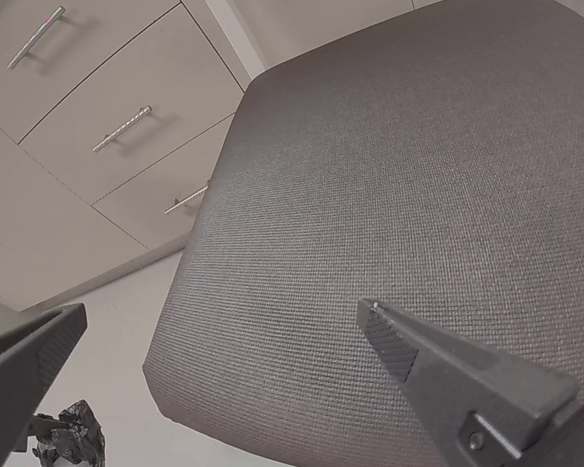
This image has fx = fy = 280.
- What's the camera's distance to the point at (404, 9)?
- About 43.5 cm.
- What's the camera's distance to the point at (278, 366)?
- About 12.9 cm.
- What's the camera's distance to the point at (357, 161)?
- About 17.7 cm.
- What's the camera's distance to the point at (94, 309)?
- About 86.4 cm.
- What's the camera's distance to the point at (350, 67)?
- About 24.1 cm.
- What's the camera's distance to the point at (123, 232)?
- About 65.9 cm.
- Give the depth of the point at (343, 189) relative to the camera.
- About 17.0 cm.
